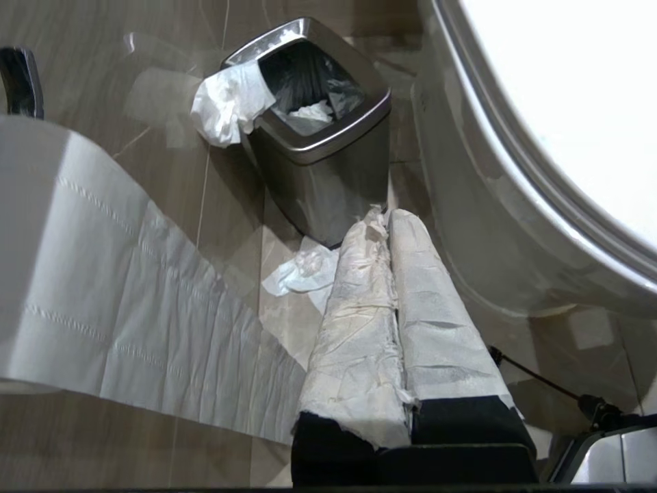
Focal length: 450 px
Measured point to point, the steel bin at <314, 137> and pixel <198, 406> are 378 millimeters apart.
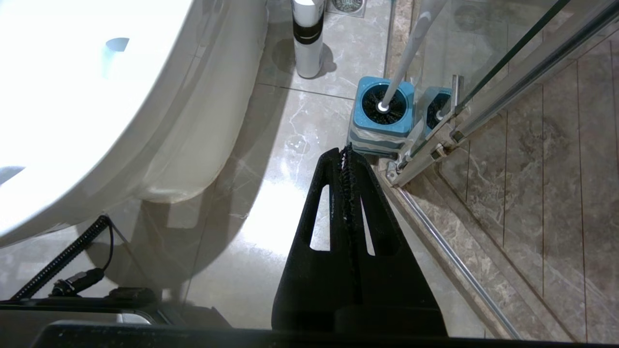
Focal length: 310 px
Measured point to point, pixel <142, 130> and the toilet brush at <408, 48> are 321 millimeters apart.
